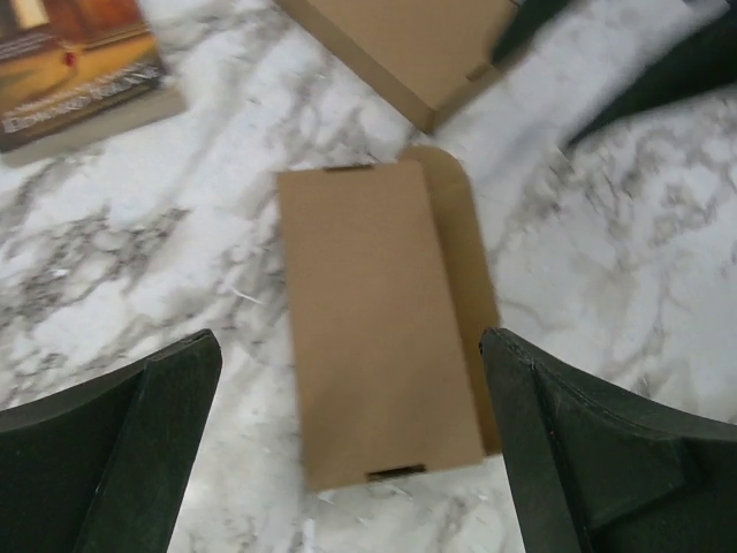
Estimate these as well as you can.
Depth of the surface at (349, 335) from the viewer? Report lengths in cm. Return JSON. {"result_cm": 24.3}
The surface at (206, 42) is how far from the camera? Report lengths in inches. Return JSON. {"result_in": 14.4}
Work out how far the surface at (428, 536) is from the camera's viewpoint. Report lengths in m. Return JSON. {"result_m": 0.262}
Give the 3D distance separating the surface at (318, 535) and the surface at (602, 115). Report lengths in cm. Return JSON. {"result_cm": 25.6}
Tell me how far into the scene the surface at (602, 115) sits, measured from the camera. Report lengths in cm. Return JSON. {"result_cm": 17.7}
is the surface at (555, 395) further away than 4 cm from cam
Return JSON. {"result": true}
